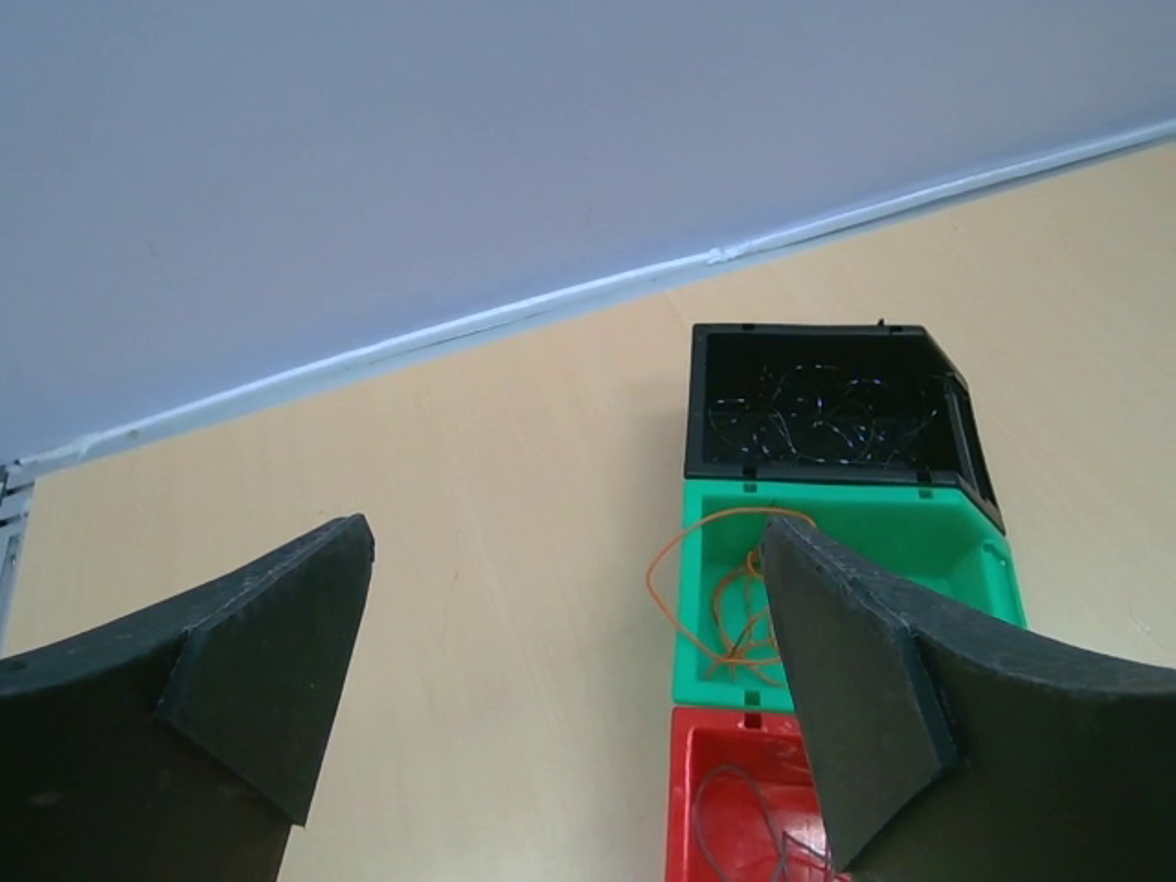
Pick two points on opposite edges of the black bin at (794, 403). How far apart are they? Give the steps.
Real size ~ 17.7 cm
Edge pixels: (692, 384), (976, 430)
Size in the image = sqrt((976 - 692)**2 + (430 - 384)**2) = 288 px
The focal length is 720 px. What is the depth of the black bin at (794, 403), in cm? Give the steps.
Depth = focal length * real size / size in the image = 720 * 17.7 / 288 = 44.2 cm
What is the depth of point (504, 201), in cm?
52.7
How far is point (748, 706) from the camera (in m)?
0.304
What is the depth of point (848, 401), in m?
0.460
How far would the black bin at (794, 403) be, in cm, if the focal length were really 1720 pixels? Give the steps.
Depth = focal length * real size / size in the image = 1720 * 17.7 / 288 = 105.7 cm
